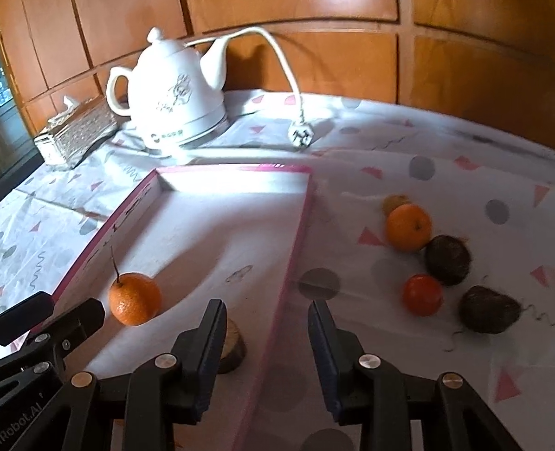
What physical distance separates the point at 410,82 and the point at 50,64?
3.534 ft

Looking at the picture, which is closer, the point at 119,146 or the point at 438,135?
the point at 438,135

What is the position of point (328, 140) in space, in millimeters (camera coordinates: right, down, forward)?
(71, -117, 376)

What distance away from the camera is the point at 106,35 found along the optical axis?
1.633 ft

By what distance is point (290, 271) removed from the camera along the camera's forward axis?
19.2cm

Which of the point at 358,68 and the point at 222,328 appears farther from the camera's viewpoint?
the point at 358,68

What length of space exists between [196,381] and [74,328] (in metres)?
0.087

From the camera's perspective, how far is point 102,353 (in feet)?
0.572

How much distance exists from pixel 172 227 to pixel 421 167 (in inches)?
10.89

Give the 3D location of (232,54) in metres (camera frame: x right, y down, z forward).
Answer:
(-0.079, -0.312, 0.450)

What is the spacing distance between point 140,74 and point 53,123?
0.915 ft

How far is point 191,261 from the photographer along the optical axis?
237 millimetres

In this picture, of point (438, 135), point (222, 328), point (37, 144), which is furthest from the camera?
point (37, 144)

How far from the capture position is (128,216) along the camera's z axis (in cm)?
27.7

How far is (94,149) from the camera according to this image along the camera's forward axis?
0.516m

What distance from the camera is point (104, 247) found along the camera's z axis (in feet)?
0.806

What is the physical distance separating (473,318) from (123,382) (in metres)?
0.201

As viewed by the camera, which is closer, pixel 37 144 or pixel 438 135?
pixel 438 135

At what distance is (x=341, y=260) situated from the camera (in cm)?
22.3

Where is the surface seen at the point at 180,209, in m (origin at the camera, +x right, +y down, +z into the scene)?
(-0.104, -0.018, 0.295)

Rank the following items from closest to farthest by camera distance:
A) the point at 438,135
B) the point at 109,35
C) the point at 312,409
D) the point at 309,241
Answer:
the point at 312,409, the point at 309,241, the point at 438,135, the point at 109,35

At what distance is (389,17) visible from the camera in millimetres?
311

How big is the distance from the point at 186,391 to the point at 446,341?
0.176 meters
